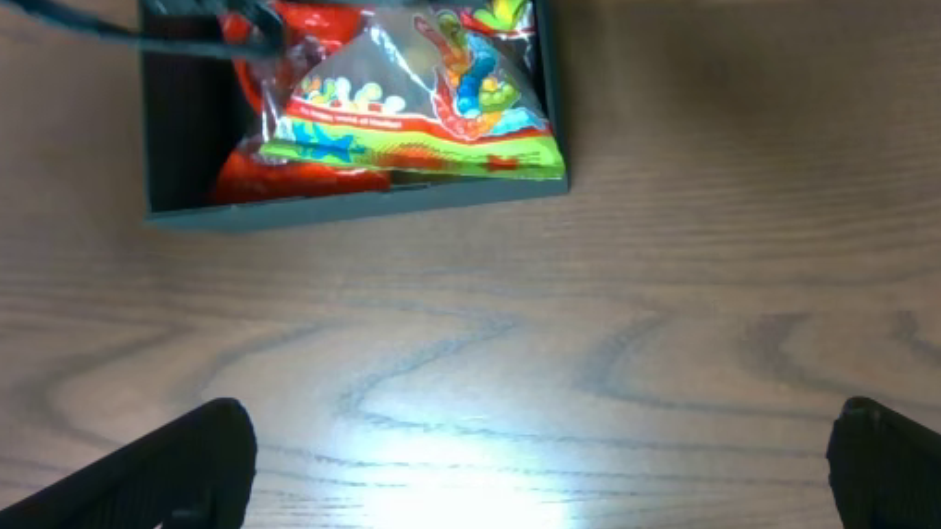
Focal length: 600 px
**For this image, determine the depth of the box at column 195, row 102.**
31.9 cm

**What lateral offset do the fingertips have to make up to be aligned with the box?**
18.4 cm to the left

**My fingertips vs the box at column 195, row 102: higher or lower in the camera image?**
lower

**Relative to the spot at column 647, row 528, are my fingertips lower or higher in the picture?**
higher

